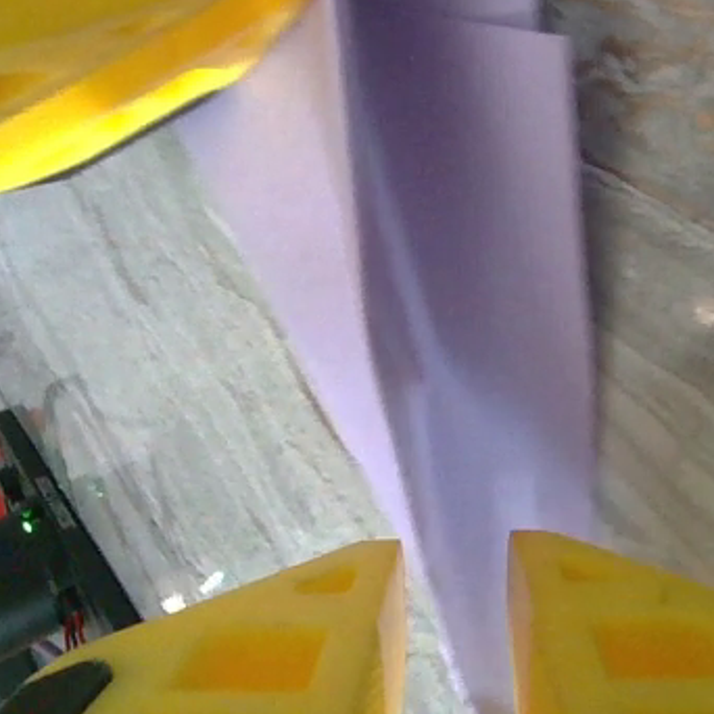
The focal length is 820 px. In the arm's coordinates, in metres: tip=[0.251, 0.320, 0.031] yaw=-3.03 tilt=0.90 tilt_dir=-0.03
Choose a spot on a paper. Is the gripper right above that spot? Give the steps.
Paper: at (389, 165)
Where the gripper would land: (541, 527)
Error right in the image ≈ -0.024 m
Error up in the image ≈ 0.042 m
Image right, in the arm's axes = (cos(yaw), sin(yaw)) = (cos(-3.03), sin(-3.03)) = (-0.994, -0.111)
Image up, in the arm's axes = (-sin(yaw), cos(yaw)) = (0.111, -0.994)
Move = error right * image right + error up * image up = -0.024 * (-0.994, -0.111) + 0.042 * (0.111, -0.994) = (0.029, -0.039) m
New position = tip + move = (0.251, 0.320) + (0.029, -0.039) = (0.280, 0.281) m
Length of the move = sqrt(0.029^2 + (-0.039)^2) = 0.049 m
Lined up (within 0.02 m)? 0.049 >= 0.02, so no
